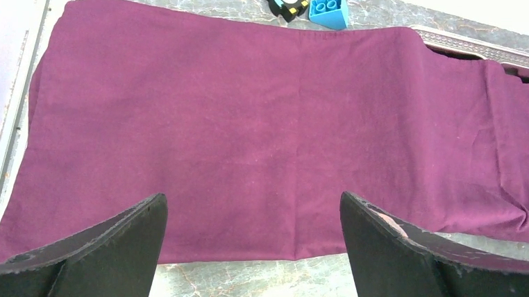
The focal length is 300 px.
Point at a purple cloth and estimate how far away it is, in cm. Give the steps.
Pixel: (250, 119)
Edges: (268, 258), (269, 26)
Size in the image = √((269 - 268)² + (258 - 26)²) = 232 px
Physical size ≈ 29.7 cm
Distance from the camera = focal length · physical size / size in the image = 300 · 29.7 / 232 = 38.4 cm
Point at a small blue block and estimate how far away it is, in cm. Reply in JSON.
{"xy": [328, 10], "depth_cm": 42.9}
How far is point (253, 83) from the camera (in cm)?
38.3
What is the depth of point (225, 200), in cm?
34.1
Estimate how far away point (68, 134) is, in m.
0.313
